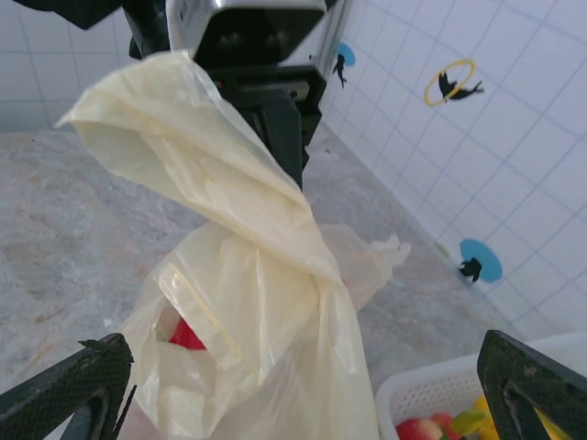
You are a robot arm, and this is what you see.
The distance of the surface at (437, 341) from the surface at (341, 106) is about 23.1in.
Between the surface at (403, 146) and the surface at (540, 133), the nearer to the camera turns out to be the surface at (540, 133).
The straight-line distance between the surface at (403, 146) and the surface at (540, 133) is 10.3in.
